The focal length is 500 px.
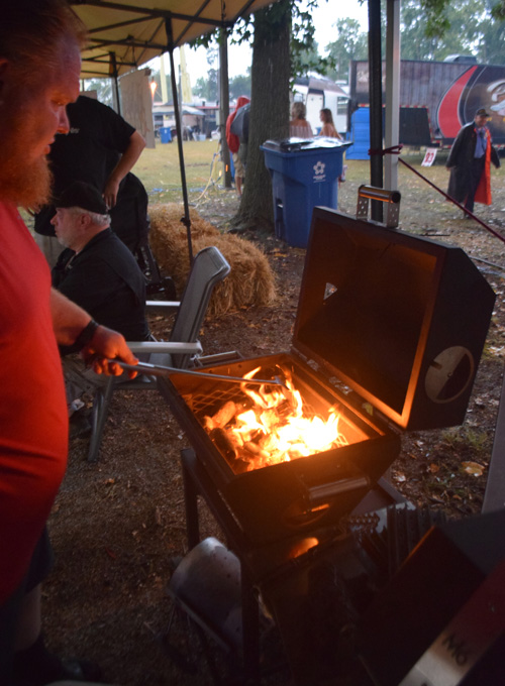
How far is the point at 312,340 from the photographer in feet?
6.58

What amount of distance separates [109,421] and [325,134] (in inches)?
418

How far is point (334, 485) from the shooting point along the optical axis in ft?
4.21

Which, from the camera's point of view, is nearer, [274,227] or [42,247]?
[42,247]

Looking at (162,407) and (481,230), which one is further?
(481,230)

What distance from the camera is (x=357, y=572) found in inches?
48.7

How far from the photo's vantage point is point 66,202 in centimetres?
284

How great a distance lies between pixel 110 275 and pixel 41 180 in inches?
64.5

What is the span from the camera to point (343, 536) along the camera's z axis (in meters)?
1.34

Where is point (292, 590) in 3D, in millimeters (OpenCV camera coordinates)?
(103, 640, 1303)

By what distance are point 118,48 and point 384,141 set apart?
5112 millimetres

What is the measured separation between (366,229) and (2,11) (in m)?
1.11

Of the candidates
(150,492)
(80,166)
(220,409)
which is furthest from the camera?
(80,166)

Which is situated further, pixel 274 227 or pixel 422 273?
pixel 274 227

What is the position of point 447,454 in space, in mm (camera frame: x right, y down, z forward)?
(1259, 719, 3250)

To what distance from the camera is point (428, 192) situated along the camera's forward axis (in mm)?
13375

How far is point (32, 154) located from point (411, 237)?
101 cm

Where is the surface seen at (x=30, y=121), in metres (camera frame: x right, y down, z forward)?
(-0.52, -0.52, 1.19)

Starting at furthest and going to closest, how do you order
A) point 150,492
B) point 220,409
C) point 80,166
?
point 80,166
point 150,492
point 220,409

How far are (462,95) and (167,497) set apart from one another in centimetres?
2122

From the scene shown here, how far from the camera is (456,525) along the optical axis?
2.44 ft

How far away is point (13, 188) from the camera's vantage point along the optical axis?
1208 mm

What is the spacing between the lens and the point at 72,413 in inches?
144
